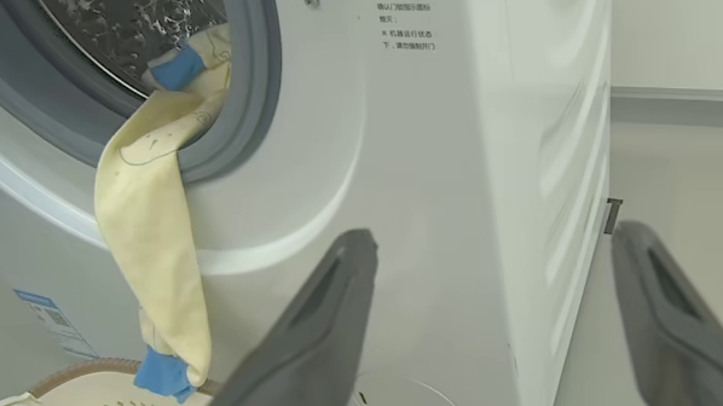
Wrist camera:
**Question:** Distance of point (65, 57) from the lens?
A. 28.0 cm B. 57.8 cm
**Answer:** B

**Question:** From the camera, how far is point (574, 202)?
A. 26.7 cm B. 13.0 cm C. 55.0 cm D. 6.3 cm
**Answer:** C

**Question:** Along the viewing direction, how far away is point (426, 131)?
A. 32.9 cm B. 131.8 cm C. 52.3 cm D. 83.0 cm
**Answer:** A

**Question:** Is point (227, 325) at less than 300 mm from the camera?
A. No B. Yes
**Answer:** A

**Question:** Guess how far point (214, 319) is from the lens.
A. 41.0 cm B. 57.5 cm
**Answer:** B

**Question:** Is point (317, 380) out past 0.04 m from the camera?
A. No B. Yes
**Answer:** B

